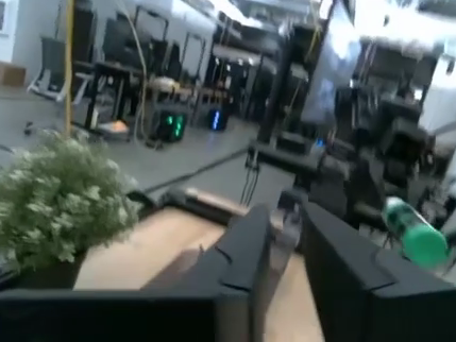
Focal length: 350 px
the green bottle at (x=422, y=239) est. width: 3.0 centimeters
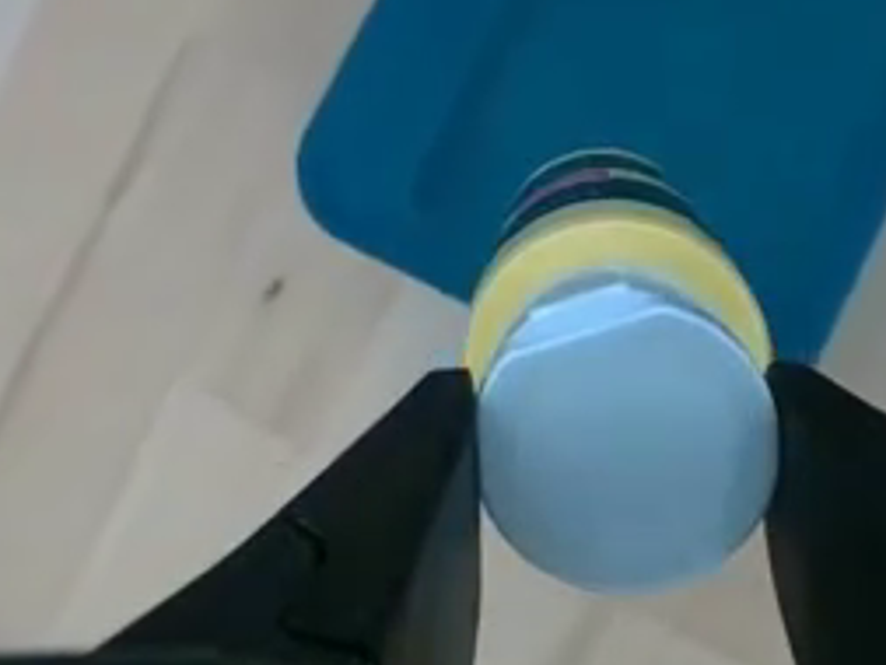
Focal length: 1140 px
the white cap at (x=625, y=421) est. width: 2.4 centimeters
